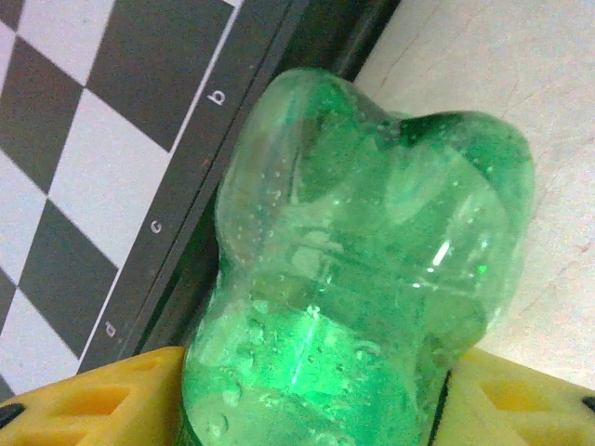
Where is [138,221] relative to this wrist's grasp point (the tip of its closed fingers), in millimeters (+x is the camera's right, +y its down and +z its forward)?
(-46, -36, 12)

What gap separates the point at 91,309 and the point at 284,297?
83 millimetres

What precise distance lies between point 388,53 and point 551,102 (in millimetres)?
46

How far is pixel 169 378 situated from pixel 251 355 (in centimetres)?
2.4

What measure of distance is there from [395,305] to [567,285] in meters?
0.06

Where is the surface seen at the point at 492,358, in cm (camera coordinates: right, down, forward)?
(4.3, 2.9, 7.8)

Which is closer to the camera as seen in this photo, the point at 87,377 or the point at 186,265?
the point at 87,377

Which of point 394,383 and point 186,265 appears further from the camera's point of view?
point 186,265

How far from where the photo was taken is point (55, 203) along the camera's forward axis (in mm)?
122

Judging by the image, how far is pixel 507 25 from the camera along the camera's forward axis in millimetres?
97

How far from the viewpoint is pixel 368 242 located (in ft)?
0.22

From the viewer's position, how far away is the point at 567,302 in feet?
0.31

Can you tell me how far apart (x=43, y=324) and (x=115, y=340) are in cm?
3.8

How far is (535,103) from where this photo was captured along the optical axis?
0.313ft

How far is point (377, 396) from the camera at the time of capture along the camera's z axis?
62 millimetres

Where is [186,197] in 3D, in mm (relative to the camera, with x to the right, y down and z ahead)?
(-28, -7, 97)

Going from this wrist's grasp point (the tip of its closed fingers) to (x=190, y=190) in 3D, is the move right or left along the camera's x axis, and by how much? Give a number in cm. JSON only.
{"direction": "left", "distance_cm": 2.9}

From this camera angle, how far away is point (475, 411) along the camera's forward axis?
61 millimetres

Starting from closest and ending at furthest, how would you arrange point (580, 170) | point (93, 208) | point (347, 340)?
1. point (347, 340)
2. point (580, 170)
3. point (93, 208)

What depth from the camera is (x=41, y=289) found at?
129mm

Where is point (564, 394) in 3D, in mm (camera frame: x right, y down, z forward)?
(48, 30, 64)

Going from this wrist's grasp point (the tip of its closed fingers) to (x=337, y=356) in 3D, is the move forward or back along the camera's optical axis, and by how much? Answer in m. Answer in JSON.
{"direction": "back", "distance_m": 0.030}

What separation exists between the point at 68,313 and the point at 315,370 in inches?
3.96

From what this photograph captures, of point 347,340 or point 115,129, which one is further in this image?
point 115,129

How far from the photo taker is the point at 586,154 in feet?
0.30

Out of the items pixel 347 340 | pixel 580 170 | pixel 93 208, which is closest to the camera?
pixel 347 340

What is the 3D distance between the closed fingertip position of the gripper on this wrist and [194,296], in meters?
0.04
